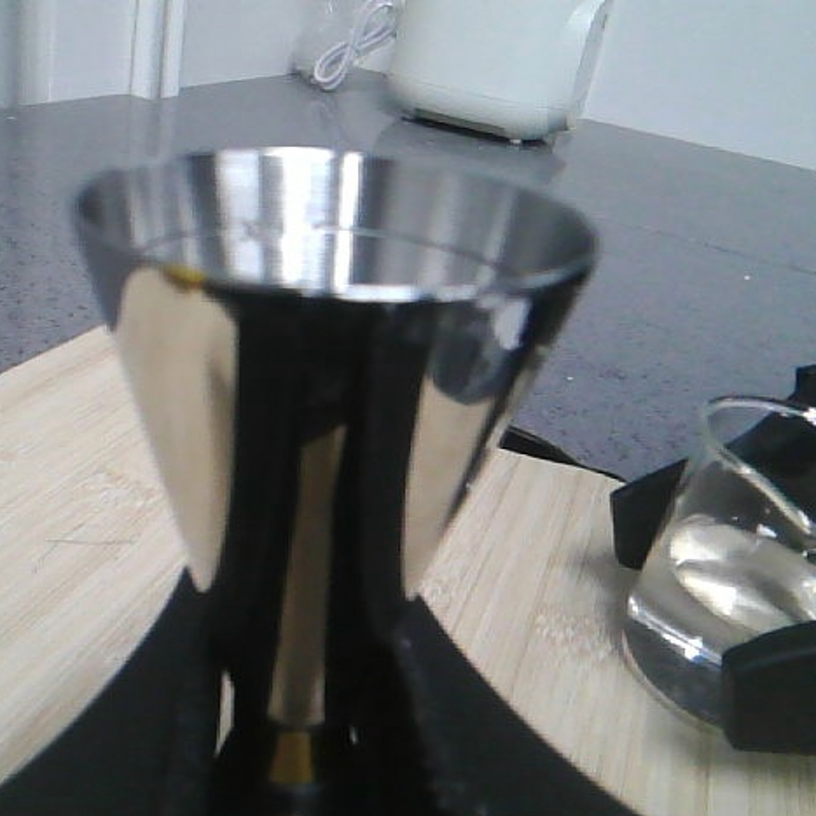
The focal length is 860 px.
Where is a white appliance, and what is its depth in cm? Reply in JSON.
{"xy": [500, 69], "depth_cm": 87.7}
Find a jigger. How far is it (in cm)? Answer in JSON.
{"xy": [334, 322], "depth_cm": 5.8}
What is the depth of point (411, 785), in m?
0.067
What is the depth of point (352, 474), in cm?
6.7
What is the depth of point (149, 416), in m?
0.075
